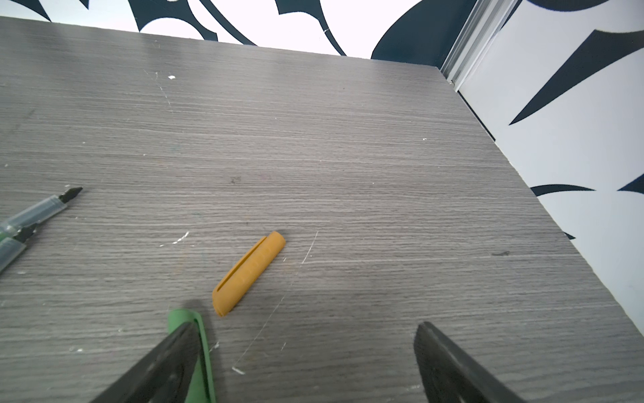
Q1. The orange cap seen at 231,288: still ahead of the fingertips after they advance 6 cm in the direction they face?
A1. no

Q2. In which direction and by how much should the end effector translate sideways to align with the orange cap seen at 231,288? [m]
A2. left 0.049 m

